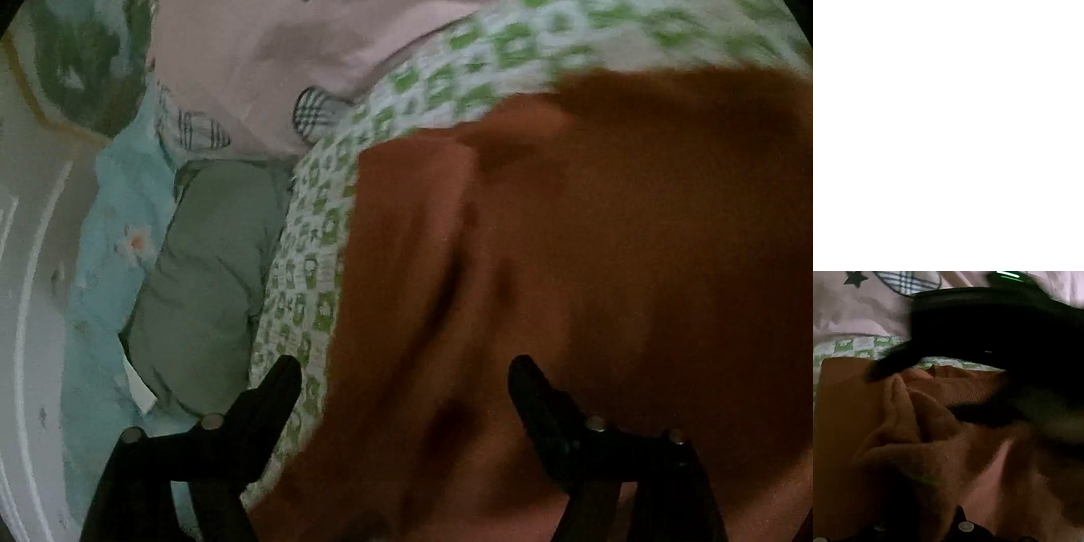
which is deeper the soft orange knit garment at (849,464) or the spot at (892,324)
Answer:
the spot at (892,324)
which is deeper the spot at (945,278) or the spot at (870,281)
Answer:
the spot at (945,278)
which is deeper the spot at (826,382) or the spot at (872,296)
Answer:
the spot at (872,296)
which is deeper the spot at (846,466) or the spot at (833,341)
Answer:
the spot at (833,341)
